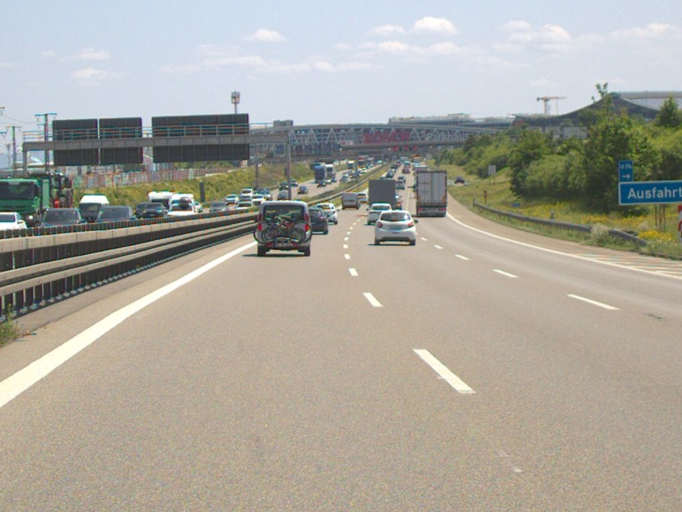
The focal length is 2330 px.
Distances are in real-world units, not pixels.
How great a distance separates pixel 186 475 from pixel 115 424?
10.7 ft

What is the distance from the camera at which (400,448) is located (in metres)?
15.3

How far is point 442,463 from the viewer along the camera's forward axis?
14.3 metres

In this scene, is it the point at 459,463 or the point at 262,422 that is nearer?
the point at 459,463

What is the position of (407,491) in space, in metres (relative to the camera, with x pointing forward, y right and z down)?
(12.91, 0.37, 1.30)

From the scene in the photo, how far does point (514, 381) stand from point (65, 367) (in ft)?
14.6

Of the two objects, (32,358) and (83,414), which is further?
(32,358)

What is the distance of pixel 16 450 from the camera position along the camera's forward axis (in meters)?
14.8

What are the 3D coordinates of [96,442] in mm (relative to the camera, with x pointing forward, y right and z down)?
(15404, -1628, 1229)

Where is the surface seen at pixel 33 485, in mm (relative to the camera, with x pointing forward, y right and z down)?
(12898, -1708, 1271)

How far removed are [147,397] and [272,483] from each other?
234 inches

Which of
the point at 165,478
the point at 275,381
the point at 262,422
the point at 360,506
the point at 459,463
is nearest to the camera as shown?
the point at 360,506

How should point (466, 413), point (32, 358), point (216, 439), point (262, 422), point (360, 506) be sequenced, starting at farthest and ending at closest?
point (32, 358)
point (466, 413)
point (262, 422)
point (216, 439)
point (360, 506)

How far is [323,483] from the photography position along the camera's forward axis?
43.4 feet

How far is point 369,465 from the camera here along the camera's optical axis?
46.5ft

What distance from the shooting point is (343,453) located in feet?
48.8

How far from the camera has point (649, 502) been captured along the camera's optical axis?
12541mm

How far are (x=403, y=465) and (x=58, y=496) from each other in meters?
2.50

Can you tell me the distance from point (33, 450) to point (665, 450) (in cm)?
413

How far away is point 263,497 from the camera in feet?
41.2

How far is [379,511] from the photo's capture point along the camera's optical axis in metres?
12.0

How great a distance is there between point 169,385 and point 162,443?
16.7 ft

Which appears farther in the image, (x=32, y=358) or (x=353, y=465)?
(x=32, y=358)
